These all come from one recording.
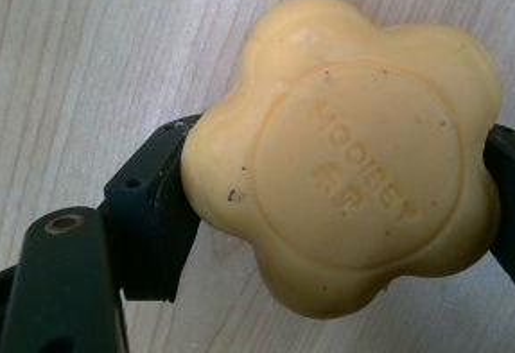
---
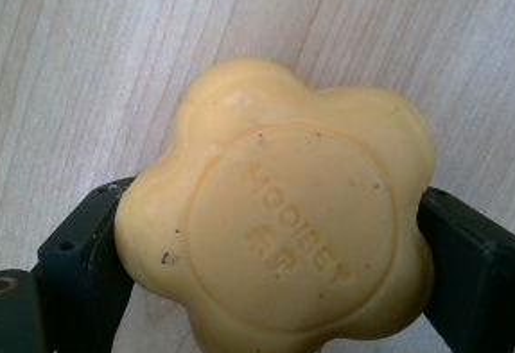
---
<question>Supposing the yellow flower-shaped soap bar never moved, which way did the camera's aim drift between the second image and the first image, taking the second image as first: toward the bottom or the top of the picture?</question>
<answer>The bottom</answer>
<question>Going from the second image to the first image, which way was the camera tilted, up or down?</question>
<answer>Down</answer>
